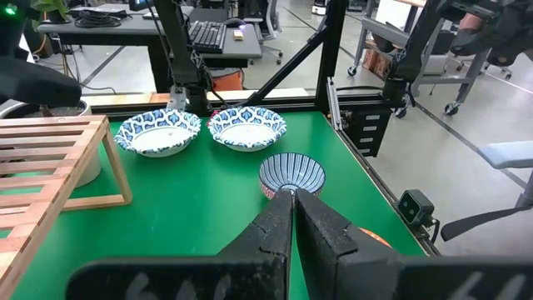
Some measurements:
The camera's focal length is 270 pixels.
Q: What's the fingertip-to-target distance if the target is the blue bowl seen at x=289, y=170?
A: 16.3 inches
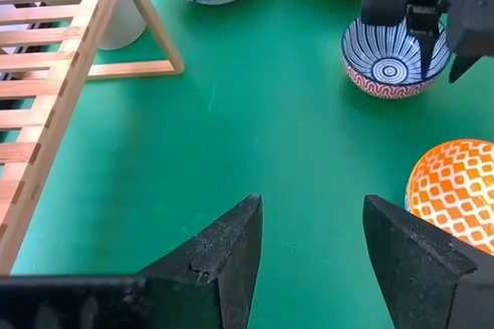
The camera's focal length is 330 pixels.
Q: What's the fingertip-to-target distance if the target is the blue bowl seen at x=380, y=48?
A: 13.5 inches
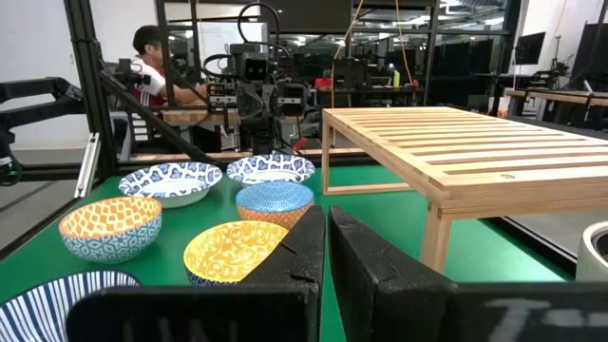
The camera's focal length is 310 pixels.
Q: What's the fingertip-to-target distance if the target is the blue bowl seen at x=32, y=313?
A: 12.0 inches
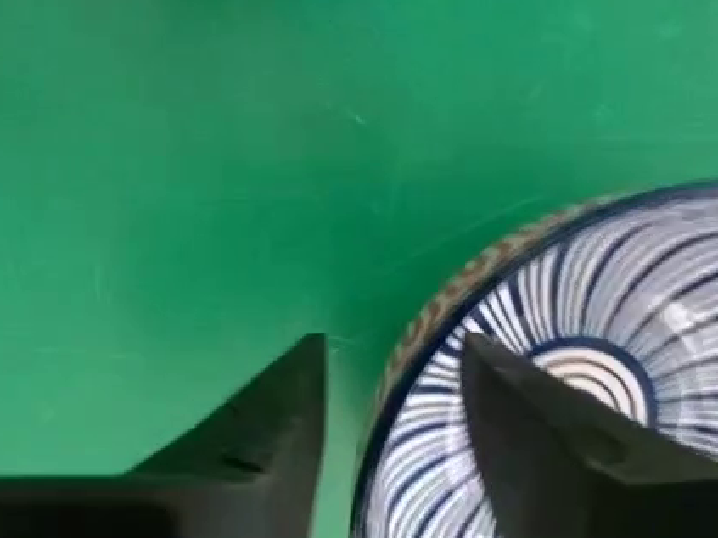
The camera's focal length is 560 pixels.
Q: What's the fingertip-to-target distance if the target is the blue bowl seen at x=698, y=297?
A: 2.9 inches
